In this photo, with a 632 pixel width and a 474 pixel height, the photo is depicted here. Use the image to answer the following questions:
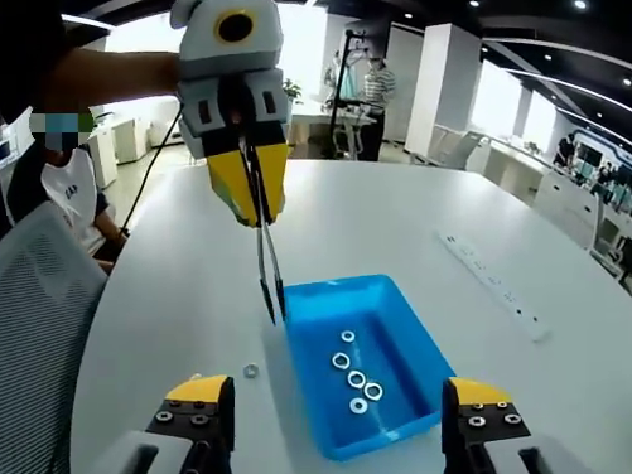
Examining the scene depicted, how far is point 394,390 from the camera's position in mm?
213

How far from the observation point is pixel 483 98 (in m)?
3.679

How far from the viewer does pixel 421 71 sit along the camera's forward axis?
3.535 m

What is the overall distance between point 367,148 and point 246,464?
255.9cm

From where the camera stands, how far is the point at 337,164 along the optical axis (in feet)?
2.634

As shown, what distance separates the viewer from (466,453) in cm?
6.6

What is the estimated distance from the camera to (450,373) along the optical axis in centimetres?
17.7

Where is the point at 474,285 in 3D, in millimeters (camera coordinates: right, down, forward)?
(246, 72, 356)

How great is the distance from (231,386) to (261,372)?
98mm

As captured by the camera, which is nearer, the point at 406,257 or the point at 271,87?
the point at 271,87

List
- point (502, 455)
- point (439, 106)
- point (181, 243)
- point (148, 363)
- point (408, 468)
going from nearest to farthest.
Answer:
1. point (502, 455)
2. point (408, 468)
3. point (148, 363)
4. point (181, 243)
5. point (439, 106)

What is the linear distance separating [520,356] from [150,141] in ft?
16.778

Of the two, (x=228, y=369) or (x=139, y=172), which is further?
(x=139, y=172)

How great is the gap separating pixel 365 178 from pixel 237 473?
70.2cm

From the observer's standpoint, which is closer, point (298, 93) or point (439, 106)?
point (298, 93)

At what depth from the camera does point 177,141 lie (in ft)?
13.107

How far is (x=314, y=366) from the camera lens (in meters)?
0.236

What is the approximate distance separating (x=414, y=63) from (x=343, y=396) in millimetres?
4917

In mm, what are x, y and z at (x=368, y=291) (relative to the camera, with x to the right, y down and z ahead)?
(58, 60, 284)

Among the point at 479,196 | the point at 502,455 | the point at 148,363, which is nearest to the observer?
the point at 502,455

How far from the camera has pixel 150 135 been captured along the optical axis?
374.2cm

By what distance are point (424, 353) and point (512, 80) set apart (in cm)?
599.8

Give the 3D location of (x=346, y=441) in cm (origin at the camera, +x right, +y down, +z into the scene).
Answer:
(2.1, 16.7, 17.0)
